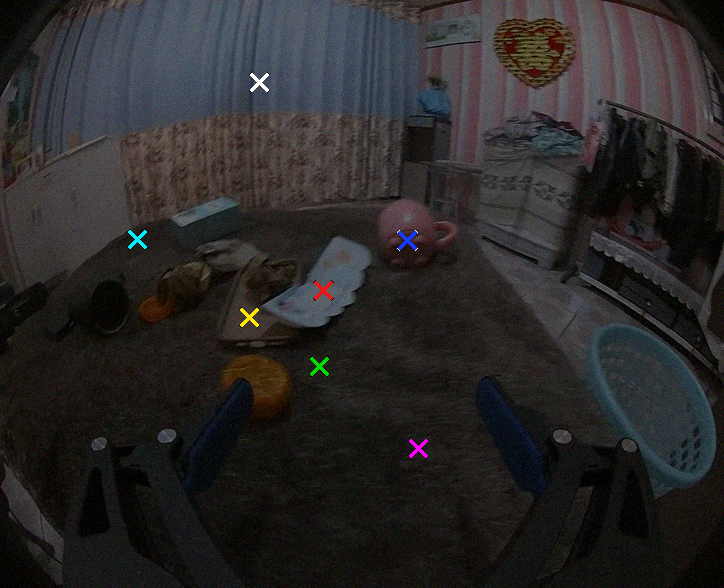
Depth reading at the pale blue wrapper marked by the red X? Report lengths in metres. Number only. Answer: 0.28
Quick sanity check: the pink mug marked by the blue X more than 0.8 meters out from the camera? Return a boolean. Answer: false
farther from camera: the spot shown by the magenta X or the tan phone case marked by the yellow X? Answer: tan phone case marked by the yellow X
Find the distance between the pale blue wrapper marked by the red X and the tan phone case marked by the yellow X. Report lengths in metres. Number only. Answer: 0.08
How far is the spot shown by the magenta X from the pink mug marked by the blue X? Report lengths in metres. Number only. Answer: 0.24
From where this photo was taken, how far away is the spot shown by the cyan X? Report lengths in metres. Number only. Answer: 0.41
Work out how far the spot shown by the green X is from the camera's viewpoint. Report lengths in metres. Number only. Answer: 0.20
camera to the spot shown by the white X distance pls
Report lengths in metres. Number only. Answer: 1.75
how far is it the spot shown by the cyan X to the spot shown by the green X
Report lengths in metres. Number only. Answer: 0.49
